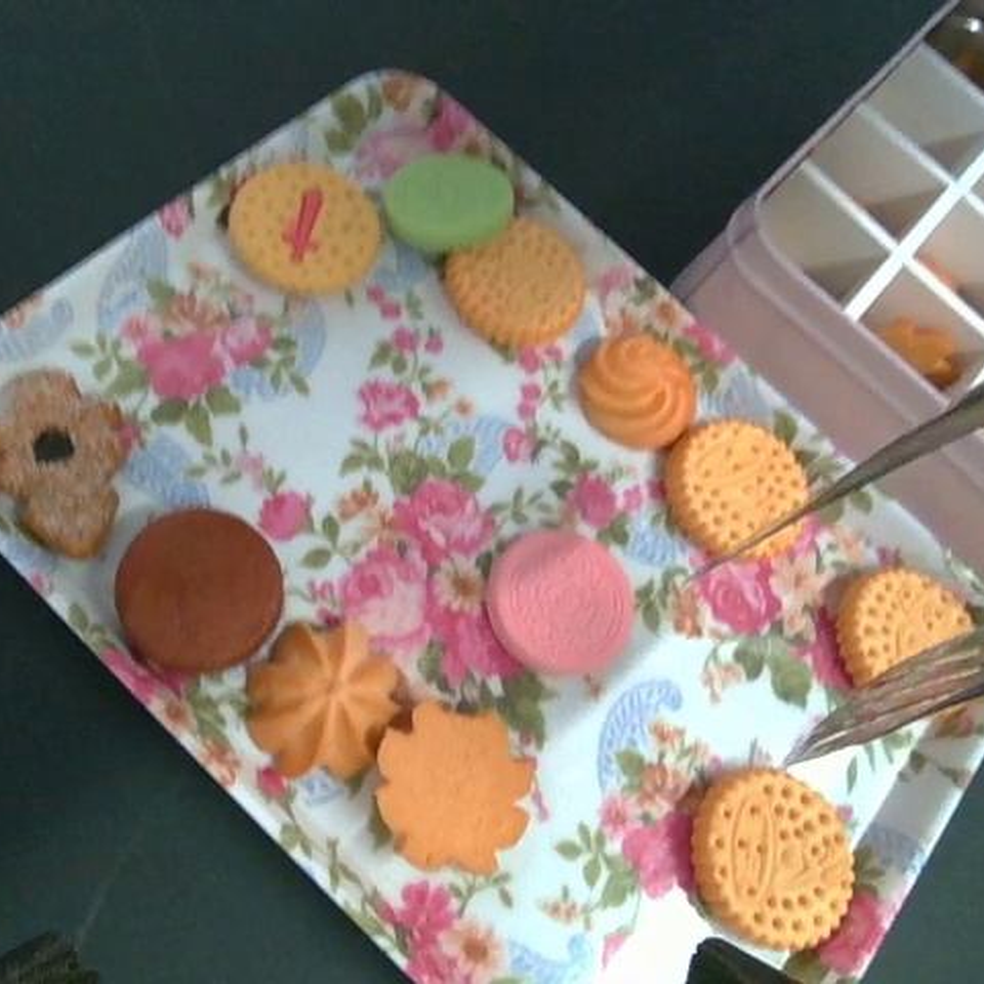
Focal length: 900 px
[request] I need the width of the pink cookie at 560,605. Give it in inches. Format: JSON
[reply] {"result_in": 1.8}
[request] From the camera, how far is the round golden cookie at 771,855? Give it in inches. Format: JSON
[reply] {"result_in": 9.7}
